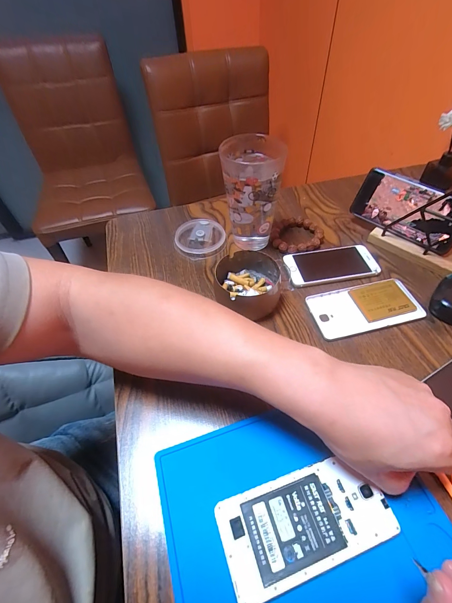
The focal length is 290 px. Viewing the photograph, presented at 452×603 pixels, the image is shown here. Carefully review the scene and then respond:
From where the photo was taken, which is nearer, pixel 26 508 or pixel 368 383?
pixel 368 383

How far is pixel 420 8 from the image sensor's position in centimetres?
101.2

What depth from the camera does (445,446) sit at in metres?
0.186

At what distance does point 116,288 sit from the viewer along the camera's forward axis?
253mm

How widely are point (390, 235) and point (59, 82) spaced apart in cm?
138.5

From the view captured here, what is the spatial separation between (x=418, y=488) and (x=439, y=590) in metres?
0.146

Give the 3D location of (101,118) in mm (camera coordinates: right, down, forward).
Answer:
(-489, -724, 1214)

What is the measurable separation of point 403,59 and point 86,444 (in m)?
1.553

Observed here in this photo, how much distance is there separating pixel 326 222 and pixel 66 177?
52.52 inches

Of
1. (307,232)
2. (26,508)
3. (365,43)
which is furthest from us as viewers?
(365,43)

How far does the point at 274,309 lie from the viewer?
0.382m

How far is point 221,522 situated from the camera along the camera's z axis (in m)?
0.232

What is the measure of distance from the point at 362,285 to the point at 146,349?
0.311 metres

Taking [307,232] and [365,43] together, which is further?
[365,43]

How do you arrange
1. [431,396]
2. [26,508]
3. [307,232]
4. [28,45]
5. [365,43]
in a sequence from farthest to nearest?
[28,45] → [365,43] → [307,232] → [26,508] → [431,396]

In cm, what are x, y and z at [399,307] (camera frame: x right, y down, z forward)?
(23.3, 0.9, 37.2)

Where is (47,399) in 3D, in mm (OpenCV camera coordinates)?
(-326, 182, 541)

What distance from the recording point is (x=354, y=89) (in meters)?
1.166

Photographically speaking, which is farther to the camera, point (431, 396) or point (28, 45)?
point (28, 45)

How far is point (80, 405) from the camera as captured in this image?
565 millimetres

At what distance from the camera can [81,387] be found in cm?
56.3

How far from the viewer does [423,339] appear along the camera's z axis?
345mm

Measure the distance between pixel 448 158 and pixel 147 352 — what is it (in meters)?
0.642
